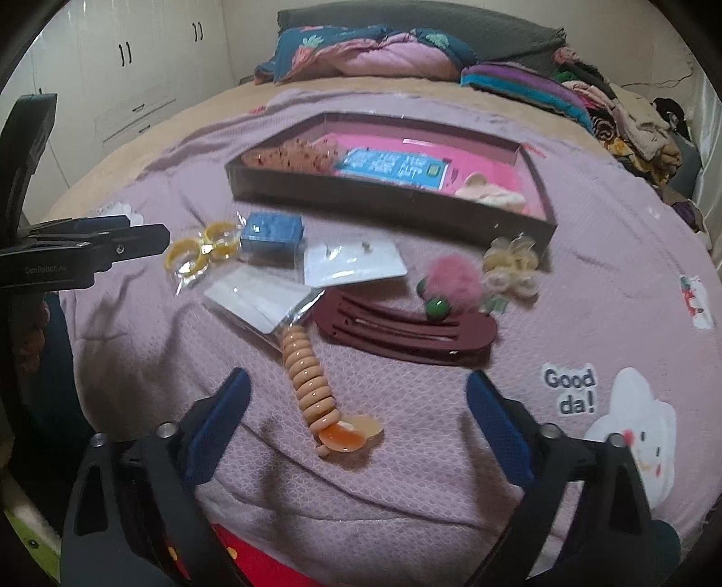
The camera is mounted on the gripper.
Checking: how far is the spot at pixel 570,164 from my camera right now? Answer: 13.3 in
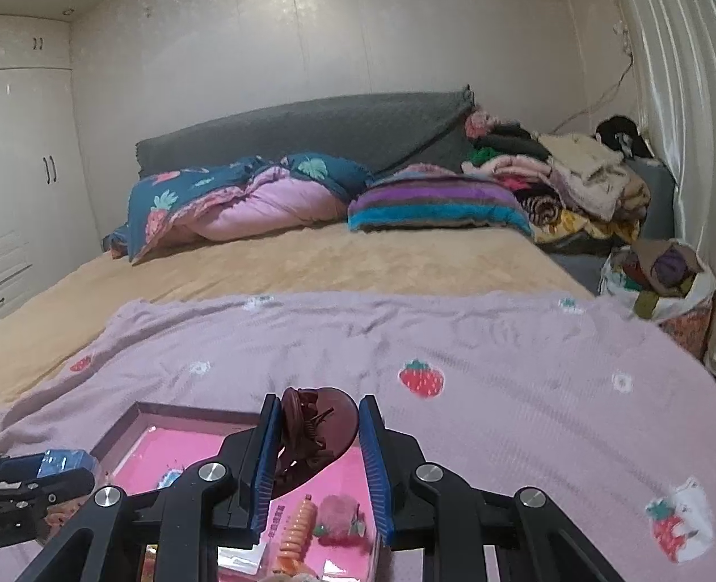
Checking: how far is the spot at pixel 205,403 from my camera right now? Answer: 15.5 in
